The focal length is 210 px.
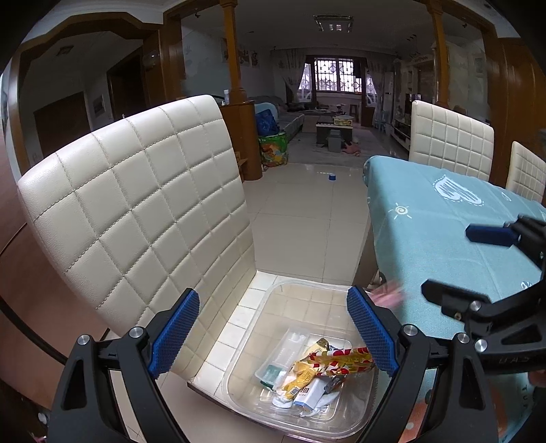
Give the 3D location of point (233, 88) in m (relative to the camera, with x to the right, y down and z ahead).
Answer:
(-0.405, -1.458, 1.753)

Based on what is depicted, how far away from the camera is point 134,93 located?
2013mm

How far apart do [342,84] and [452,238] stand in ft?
19.729

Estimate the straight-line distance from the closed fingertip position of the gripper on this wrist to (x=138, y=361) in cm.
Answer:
9.2

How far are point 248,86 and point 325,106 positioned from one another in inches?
97.79

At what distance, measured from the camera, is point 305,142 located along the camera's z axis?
11.251 ft

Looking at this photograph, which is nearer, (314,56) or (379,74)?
(379,74)

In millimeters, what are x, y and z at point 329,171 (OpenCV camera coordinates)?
(665, -710, 2353)

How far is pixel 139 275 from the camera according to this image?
24.8 centimetres

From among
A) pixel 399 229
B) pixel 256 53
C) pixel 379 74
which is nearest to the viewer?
pixel 399 229

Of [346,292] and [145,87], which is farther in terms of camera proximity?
[145,87]

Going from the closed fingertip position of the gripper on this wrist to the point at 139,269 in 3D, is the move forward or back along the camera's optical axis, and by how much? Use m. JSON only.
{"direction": "forward", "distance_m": 0.119}

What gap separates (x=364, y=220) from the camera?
1.571m

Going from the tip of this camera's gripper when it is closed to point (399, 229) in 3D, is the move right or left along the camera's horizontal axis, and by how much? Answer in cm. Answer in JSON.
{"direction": "right", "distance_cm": 19.6}

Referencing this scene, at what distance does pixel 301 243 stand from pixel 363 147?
269.8 centimetres

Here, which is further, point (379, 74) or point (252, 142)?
point (379, 74)

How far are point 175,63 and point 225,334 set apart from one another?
2.669 m

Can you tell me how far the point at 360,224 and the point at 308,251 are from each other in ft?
1.679

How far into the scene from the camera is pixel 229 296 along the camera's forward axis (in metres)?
0.506

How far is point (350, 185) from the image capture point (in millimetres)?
2046

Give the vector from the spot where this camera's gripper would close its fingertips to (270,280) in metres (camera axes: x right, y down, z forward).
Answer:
(-0.008, 0.112, 0.486)

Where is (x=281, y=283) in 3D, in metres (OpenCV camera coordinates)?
(0.015, 0.102, 0.405)

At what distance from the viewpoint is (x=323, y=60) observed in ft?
13.549

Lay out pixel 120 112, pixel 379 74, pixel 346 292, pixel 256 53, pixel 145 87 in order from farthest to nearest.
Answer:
pixel 379 74, pixel 256 53, pixel 120 112, pixel 145 87, pixel 346 292

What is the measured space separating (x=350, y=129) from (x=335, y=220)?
6.683ft

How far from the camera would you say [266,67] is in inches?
158.59

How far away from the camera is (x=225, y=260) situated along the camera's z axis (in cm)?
46.1
